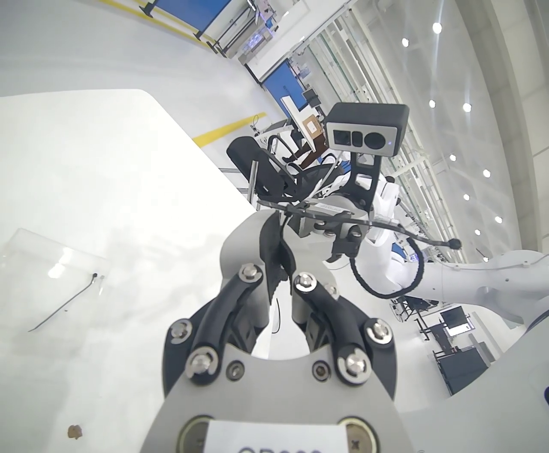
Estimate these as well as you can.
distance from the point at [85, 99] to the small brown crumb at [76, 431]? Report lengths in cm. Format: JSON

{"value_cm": 48.7}

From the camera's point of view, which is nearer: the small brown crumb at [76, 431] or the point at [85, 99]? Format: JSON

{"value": "small brown crumb at [76, 431]"}

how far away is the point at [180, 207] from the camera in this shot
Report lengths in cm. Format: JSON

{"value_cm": 41.8}

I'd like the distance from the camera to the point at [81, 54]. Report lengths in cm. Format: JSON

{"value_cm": 119.1}

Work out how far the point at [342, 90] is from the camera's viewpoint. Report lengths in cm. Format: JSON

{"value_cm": 535.1}

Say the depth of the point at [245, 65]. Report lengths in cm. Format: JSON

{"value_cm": 491.6}

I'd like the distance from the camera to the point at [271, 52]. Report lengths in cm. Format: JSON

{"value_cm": 455.2}

